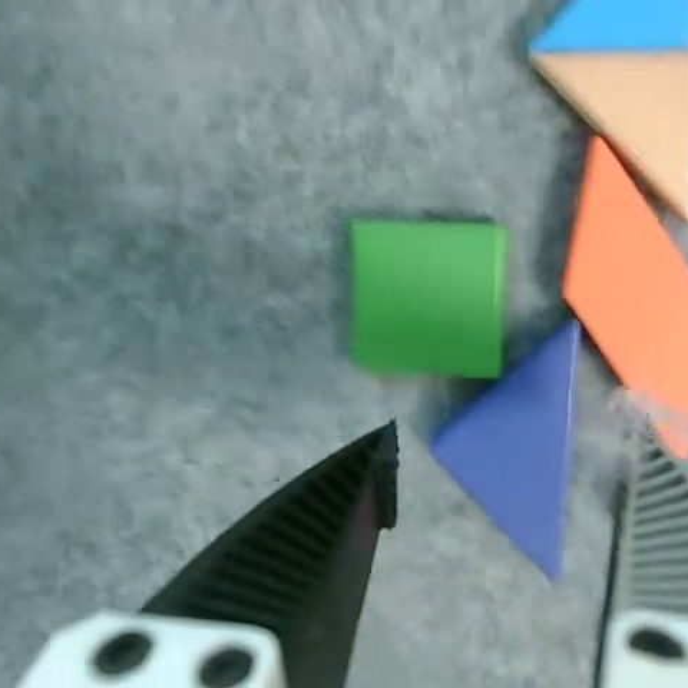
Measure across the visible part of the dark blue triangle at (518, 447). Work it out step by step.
Actual size ≈ 3.3 cm
Edges: (433, 440), (570, 452)
Size in pixels = √((570 - 433)² + (452 - 440)²) = 138 px
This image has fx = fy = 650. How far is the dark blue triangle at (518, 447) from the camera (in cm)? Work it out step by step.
Distance from the camera = focal length × actual size / size in pixels = 650 × 3.3 / 138 = 15.5 cm
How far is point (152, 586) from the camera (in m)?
0.190
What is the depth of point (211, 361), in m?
0.172
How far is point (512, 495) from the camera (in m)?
0.157
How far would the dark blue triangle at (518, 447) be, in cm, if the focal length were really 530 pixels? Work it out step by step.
Distance from the camera = focal length × actual size / size in pixels = 530 × 3.3 / 138 = 12.7 cm
